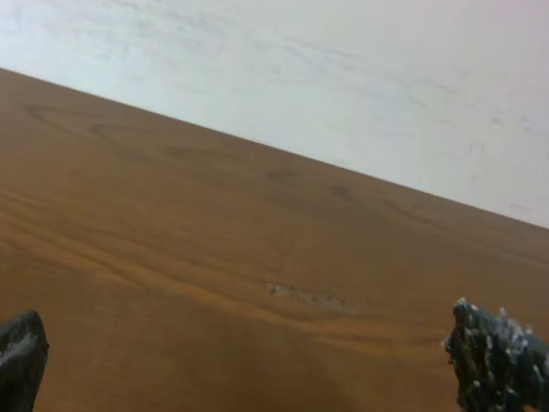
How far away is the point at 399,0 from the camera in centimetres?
49.5

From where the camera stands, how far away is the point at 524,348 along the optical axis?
0.248 feet

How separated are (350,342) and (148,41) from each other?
45.1 centimetres

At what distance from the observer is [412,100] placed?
0.553 meters

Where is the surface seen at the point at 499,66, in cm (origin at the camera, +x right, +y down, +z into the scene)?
(27.8, -17.3, 52.6)

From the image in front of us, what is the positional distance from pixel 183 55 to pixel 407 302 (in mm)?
412

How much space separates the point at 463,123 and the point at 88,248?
1.614 feet

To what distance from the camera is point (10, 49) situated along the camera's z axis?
55.0 centimetres

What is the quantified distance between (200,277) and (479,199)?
0.458 metres

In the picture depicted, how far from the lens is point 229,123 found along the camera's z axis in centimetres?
58.5

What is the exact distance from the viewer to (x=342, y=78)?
543 millimetres

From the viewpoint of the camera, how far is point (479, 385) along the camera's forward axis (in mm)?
89

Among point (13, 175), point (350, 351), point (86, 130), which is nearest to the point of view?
point (350, 351)

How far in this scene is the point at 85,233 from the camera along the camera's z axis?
0.347m

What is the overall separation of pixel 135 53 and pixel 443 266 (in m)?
0.476

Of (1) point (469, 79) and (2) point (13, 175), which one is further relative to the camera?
(1) point (469, 79)

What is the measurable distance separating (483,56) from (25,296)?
558mm

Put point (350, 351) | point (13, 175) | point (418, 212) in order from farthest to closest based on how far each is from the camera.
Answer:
point (418, 212)
point (13, 175)
point (350, 351)

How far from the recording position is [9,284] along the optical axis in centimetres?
27.9

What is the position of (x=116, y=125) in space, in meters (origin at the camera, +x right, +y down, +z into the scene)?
(-0.211, -0.107, 0.527)

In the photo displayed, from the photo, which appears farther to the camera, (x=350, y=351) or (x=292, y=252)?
(x=292, y=252)

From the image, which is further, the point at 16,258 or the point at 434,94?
the point at 434,94

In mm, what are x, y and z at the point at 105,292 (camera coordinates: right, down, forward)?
(-130, 66, 301)
